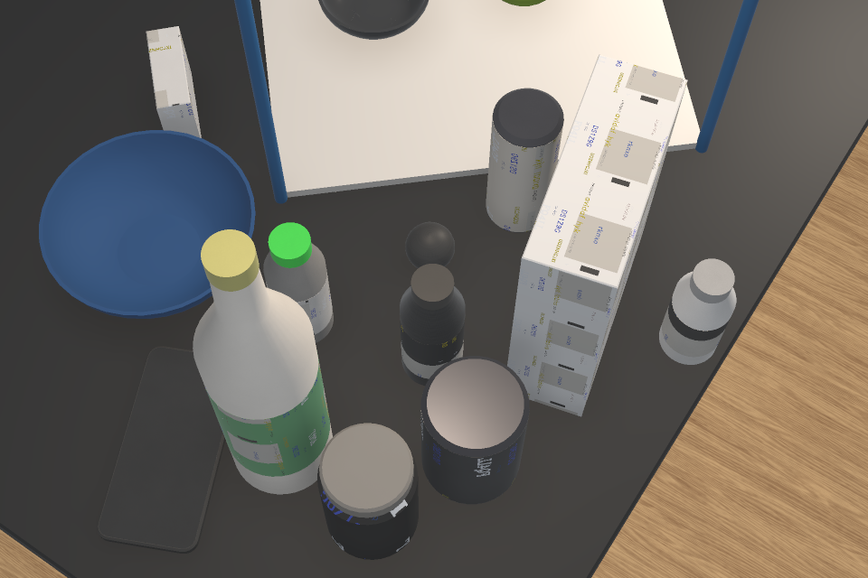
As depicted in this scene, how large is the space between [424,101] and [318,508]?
1.210 feet

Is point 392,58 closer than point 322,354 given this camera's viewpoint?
No

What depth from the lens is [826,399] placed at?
1.927 metres

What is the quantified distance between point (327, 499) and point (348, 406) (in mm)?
140

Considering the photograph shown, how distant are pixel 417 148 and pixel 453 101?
0.058 m

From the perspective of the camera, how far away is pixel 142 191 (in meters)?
1.063

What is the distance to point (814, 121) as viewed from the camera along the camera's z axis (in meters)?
1.111

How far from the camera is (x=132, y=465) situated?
3.136 ft

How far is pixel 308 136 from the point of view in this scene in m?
1.091

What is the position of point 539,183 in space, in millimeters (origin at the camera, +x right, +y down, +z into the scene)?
(81, -81, 992)

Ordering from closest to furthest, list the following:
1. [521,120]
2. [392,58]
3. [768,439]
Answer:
[521,120] → [392,58] → [768,439]

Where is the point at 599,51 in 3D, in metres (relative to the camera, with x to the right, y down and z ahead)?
(0.146, -0.209, 1.134)

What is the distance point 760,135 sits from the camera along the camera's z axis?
43.47 inches

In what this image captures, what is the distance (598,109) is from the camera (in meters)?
0.855

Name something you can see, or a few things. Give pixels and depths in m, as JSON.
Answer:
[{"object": "bottle", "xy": [430, 322], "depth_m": 0.907}]

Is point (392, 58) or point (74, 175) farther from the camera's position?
point (392, 58)

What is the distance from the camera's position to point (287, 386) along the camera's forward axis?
2.601ft

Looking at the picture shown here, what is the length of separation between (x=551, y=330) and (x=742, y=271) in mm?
243
